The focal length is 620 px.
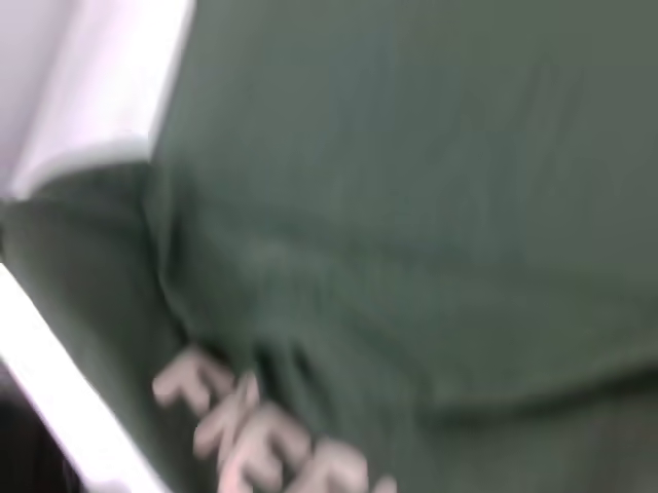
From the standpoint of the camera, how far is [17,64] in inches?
31.07

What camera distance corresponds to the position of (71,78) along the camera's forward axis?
0.796 metres

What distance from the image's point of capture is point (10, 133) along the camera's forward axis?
80.5cm

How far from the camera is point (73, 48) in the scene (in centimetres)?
82.2

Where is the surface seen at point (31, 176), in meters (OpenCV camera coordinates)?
(-0.392, -0.092, 0.809)

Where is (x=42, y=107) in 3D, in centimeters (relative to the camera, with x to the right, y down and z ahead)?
(-38.3, -18.4, 82.2)

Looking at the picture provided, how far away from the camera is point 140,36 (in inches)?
26.81

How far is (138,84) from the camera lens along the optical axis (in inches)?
25.83

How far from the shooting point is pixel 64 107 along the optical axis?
0.787 meters

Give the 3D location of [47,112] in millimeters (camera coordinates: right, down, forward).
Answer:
(-378, -178, 826)

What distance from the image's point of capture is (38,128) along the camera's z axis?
0.826 meters

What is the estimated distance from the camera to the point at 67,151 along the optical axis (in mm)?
743
